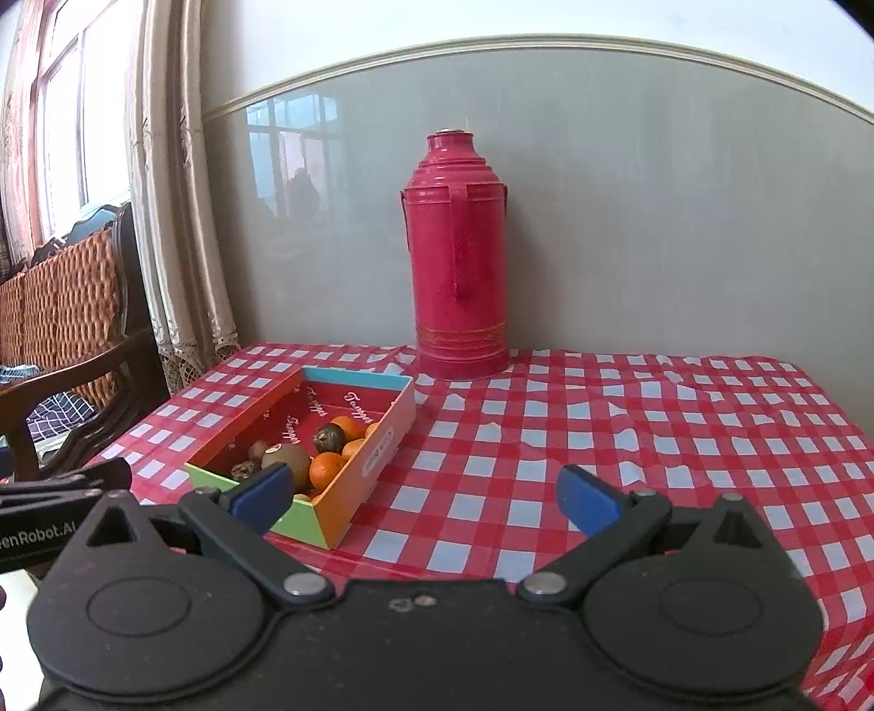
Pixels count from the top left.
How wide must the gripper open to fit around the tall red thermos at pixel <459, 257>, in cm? I'd put it at 14.3 cm.
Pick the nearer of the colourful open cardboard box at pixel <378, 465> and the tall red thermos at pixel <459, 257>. The colourful open cardboard box, I think.
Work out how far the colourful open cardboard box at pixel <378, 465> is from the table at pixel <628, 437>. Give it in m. Roughly 0.292 m.
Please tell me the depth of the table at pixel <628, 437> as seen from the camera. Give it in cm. Its depth is about 43.8 cm.
